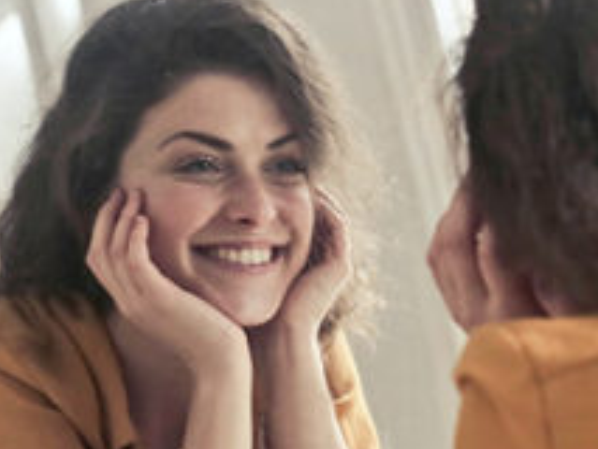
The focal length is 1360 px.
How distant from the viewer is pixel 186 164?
112cm

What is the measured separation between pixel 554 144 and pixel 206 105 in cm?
40

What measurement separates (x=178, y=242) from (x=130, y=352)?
96 mm

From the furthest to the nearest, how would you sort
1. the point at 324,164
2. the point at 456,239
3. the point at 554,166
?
the point at 324,164 > the point at 456,239 > the point at 554,166

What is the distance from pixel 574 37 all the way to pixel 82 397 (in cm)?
49

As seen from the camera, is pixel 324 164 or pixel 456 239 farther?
pixel 324 164

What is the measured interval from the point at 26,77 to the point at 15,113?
0.03 metres

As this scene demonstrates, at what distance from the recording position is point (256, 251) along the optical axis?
1139 millimetres

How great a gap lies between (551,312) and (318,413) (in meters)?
0.32

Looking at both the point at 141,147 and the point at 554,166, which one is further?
the point at 141,147

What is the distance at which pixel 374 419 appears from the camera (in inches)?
46.7

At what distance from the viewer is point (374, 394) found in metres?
1.19

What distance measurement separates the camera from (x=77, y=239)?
1094mm

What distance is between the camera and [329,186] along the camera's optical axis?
1180mm

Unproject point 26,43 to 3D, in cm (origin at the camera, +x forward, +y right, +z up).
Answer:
(109, -22, 14)

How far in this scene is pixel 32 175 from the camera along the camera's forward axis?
3.54 ft

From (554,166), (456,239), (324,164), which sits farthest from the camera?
(324,164)

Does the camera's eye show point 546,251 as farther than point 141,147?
No

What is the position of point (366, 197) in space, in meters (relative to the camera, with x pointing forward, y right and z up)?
(1.20, 0.06, 0.02)

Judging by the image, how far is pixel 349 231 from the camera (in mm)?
1186

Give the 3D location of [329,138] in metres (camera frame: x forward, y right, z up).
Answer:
(1.18, 0.03, 0.07)

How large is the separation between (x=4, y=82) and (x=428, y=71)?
0.38m

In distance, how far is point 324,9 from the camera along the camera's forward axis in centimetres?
119
